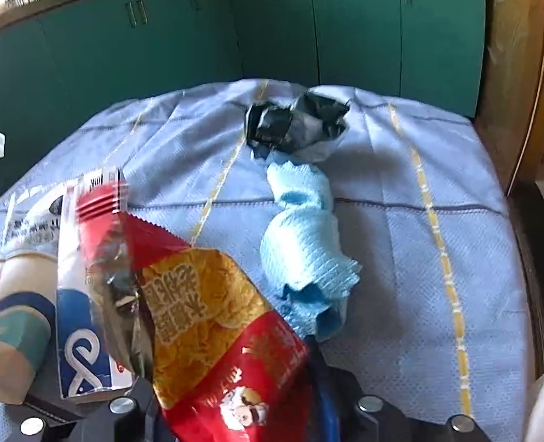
**Tell me the distance from the viewpoint to the dark green wrapper.**
21.9 cm

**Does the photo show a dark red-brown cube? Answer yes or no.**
no

**How far from the camera would you say the red snack wrapper @ (222, 343) is?**
8.3 cm

**Kindly provide the distance between the spot at (158, 186) and the blue-and-white packet @ (79, 343).**
16.3 cm

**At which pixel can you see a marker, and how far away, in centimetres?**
marker not visible

